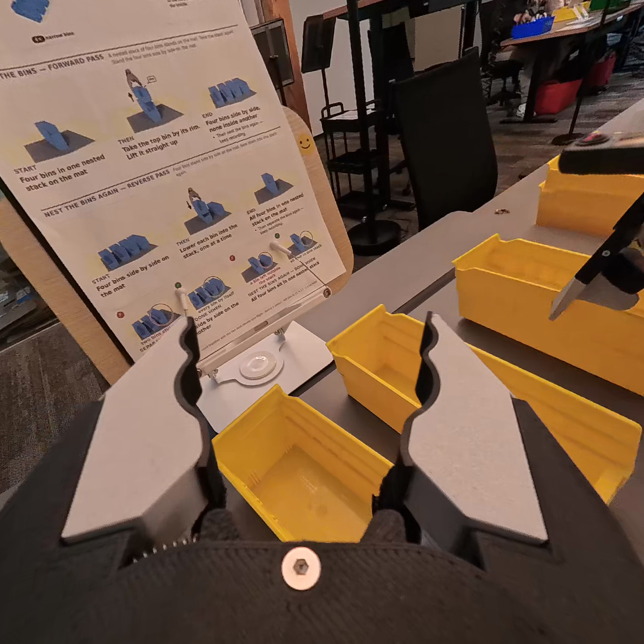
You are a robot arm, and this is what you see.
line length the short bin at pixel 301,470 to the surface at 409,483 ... 356mm.
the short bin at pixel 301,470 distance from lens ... 389mm.
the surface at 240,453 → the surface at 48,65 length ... 394mm.
